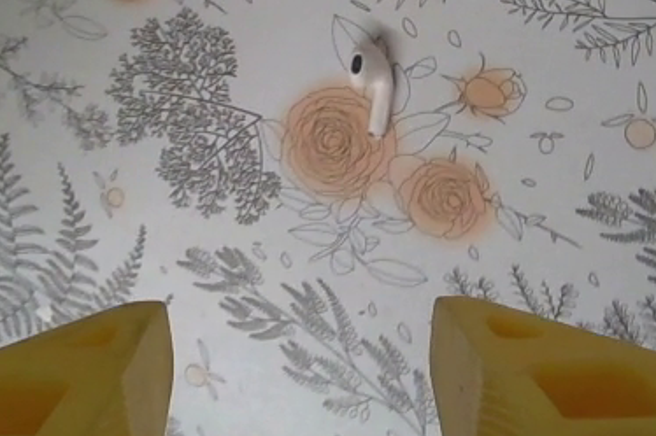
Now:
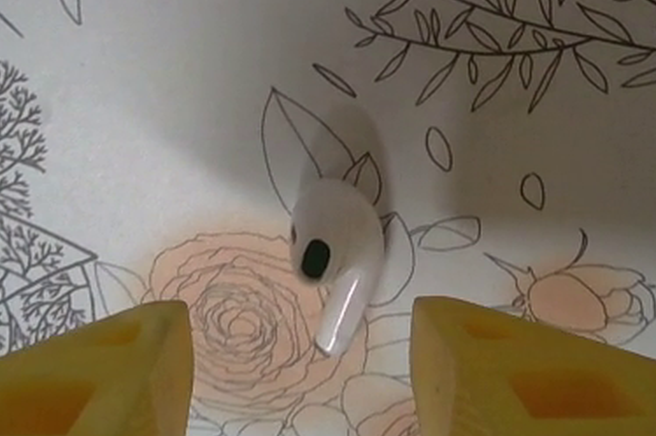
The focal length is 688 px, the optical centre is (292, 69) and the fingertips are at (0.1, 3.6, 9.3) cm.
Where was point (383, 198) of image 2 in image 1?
[390, 56]
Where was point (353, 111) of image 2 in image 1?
[370, 17]
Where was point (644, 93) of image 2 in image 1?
out of view
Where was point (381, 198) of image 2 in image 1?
[389, 56]
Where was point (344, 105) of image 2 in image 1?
[366, 16]
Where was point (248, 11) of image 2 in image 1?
out of view
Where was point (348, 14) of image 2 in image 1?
out of view
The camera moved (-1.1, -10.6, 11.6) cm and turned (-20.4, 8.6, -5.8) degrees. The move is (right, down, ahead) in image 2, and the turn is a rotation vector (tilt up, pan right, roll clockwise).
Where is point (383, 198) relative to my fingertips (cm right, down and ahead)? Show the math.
In image 1: (390, 56)
Lens distortion: small
With the camera's turn undone = (390, 56) rotated by (20.4, -8.6, 5.8) degrees = (302, -195)
Shift in y = -195 - 198 = -393 px
Pixels from centre = -195 - 69 = -264 px
Depth = (focal length · move down - pixels from centre · move ahead) / shift = (688 · (-10.6) - (-264) · 11.6) / (-393) = (-7292.8 - (-3062.4)) / (-393) = -4230.4 / (-393) = 10.8 cm
Right of the camera = (x - centre x) · depth / focal length = (383 - 292) · 10.8 / 688 = 1.4 cm
Down from the camera = (y - centre y) · depth / focal length = (198 - 69) · 10.8 / 688 = 2.0 cm
From the fingertips = (right, down, depth) - fingertips = (1.4, 2.0, 10.8) - (0.1, 3.6, 9.3) = (1.3, -1.6, 1.5) cm
Between the fingers? no
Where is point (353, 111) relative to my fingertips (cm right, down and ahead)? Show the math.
In image 1: (370, 17)
Lens distortion: small
With the camera's turn undone = (370, 17) rotated by (20.4, -8.6, 5.8) degrees = (286, -243)
Shift in y = -243 - 111 = -354 px
Pixels from centre = -243 - 69 = -312 px
Depth = (focal length · move down - pixels from centre · move ahead) / shift = (688 · (-10.6) - (-312) · 11.6) / (-354) = (-7292.8 - (-3619.2)) / (-354) = -3673.6 / (-354) = 10.4 cm
Right of the camera = (x - centre x) · depth / focal length = (353 - 292) · 10.4 / 688 = 0.9 cm
Down from the camera = (y - centre y) · depth / focal length = (111 - 69) · 10.4 / 688 = 0.6 cm
From the fingertips = (right, down, depth) - fingertips = (0.9, 0.6, 10.4) - (0.1, 3.6, 9.3) = (0.8, -3.0, 1.1) cm
Between the fingers? no
